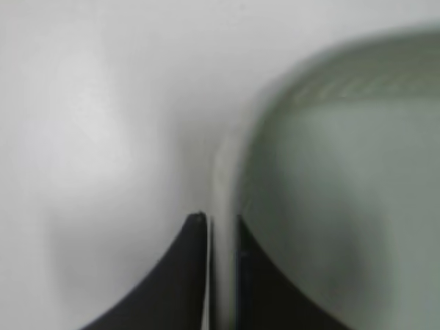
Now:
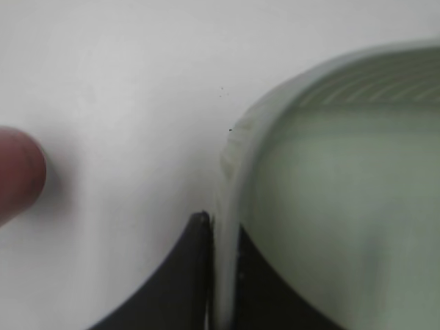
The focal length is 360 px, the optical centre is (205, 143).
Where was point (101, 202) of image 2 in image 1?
out of view
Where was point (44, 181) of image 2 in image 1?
out of view
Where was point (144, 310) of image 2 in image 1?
on the gripper
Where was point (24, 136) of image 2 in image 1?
out of view
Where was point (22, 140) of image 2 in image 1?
out of view
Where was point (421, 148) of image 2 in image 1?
out of view
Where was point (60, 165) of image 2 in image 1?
out of view
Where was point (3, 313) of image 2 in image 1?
out of view
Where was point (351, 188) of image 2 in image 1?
out of view
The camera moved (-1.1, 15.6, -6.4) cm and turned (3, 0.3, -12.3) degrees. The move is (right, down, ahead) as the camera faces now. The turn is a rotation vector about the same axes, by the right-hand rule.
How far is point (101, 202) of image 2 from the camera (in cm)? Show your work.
In image 1: out of view, so can't triangulate
Depth ~ 21.9 cm
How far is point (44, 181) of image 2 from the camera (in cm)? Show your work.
In image 1: out of view, so can't triangulate
Depth ~ 20.6 cm
